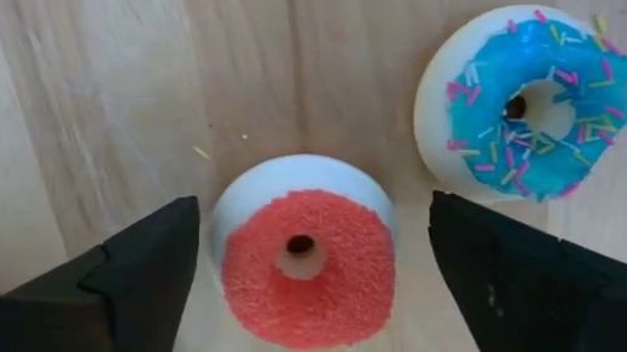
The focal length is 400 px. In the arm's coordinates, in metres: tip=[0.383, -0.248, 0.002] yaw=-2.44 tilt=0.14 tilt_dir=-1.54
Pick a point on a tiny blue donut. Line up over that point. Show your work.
Tiny blue donut: pixel (544, 93)
Spot straight below the gripper: (310, 203)
Gap right in the picture ≈ 0.051 m
Gap up in the picture ≈ 0.033 m
Picture right, in the arm's axes = (cos(yaw), sin(yaw)) = (cos(-2.44), sin(-2.44)) = (-0.764, -0.645)
Picture up, in the arm's axes = (-sin(yaw), cos(yaw)) = (0.645, -0.764)
Move = gap right · picture right + gap up · picture up = 0.051 · (-0.764, -0.645) + 0.033 · (0.645, -0.764) = (-0.018, -0.058) m
Goal = tip + move = (0.383, -0.248) + (-0.018, -0.058) = (0.365, -0.306) m
Distance to move = √((-0.018)² + (-0.058)²) = 0.061 m
Already lined up (within 0.02 m)? 0.061 ≥ 0.02, so no
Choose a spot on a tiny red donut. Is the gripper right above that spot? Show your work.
Tiny red donut: pixel (322, 313)
Spot straight below the gripper: (310, 203)
Gap right in the picture ≈ -0.002 m
Gap up in the picture ≈ -0.016 m
Picture right, in the arm's axes = (cos(yaw), sin(yaw)) = (cos(-2.44), sin(-2.44)) = (-0.764, -0.645)
Picture up, in the arm's axes = (-sin(yaw), cos(yaw)) = (0.645, -0.764)
Move = gap right · picture right + gap up · picture up = -0.002 · (-0.764, -0.645) + (-0.016) · (0.645, -0.764) = (-0.009, 0.014) m
Goal = tip + move = (0.383, -0.248) + (-0.009, 0.014) = (0.374, -0.234) m
Distance to move = √((-0.009)² + 0.014²) = 0.017 m
Lined up (within 0.02 m)? 0.017 < 0.02, so yes
